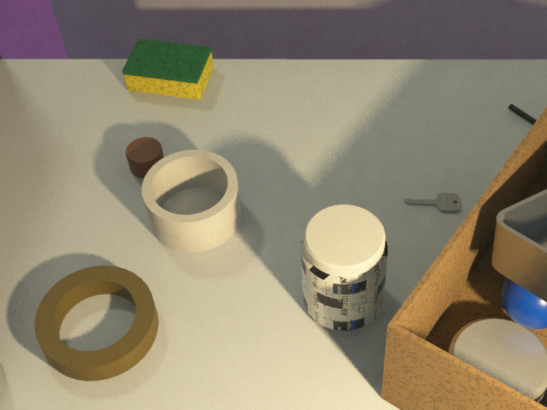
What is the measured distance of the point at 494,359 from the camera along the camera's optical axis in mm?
715

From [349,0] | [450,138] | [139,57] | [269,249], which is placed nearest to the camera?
[269,249]

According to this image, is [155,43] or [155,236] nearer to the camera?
[155,236]

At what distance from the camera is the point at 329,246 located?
72.1 cm

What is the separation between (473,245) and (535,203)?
70mm

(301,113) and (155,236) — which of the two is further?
(301,113)

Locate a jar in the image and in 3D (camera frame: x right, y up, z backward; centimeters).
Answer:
(344, 266), at (5.9, -5.1, -70.7)

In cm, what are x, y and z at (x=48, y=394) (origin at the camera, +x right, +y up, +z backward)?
(-20.0, -16.8, -76.0)

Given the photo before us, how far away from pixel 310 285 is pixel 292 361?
2.91 inches

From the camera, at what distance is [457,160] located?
90.8cm

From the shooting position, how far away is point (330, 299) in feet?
2.435

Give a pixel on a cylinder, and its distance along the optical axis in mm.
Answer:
(143, 155), 904 mm

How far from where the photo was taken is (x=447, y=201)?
0.870 meters

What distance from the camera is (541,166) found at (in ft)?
2.824

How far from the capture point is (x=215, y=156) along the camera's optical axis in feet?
2.841

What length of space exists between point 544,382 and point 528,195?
0.232 metres

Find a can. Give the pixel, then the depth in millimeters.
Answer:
(504, 354), 717 millimeters

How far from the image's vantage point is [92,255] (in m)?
0.856

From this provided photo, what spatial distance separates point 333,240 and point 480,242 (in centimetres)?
14.8

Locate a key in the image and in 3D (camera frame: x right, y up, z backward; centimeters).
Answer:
(440,202), at (17.0, 0.2, -86.9)

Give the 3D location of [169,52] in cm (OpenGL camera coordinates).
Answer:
(-12.1, 17.7, -99.6)
